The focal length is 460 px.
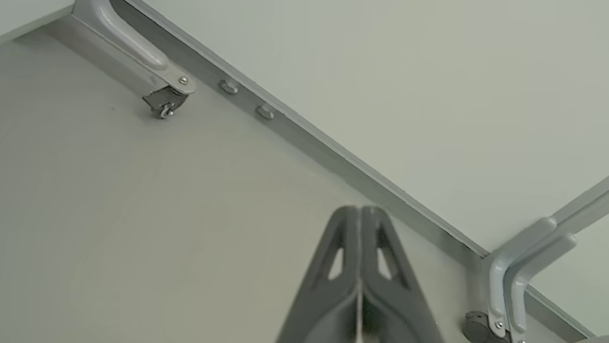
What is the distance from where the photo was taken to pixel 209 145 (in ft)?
2.724

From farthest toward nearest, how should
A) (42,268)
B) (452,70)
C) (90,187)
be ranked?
1. (452,70)
2. (90,187)
3. (42,268)

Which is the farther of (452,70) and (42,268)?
(452,70)

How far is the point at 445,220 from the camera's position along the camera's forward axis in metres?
0.967

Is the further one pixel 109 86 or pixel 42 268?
pixel 109 86

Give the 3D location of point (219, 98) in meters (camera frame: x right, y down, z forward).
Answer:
(-0.163, -0.144, 0.934)

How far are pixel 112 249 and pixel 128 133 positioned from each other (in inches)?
8.32

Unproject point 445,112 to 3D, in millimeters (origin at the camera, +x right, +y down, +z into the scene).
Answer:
(261, -109, 830)

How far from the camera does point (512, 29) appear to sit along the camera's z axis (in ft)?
2.381

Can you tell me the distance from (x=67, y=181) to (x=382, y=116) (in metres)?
0.528

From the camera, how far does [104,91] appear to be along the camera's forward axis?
77.8 centimetres

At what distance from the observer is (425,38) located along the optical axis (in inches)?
30.12

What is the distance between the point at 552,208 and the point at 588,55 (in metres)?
0.320

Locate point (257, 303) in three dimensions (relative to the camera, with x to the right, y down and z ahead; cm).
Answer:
(-6.7, 19.4, 67.3)

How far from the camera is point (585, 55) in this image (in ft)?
2.360

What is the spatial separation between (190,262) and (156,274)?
0.174 feet

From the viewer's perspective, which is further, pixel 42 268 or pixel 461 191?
pixel 461 191

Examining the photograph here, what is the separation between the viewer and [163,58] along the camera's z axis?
2.530 feet

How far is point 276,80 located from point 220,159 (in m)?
0.183

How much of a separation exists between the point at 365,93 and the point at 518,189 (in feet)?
1.194

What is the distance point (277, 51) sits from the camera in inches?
33.11

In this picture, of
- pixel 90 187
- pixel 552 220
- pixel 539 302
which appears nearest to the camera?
pixel 90 187

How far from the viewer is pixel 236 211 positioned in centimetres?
76.5
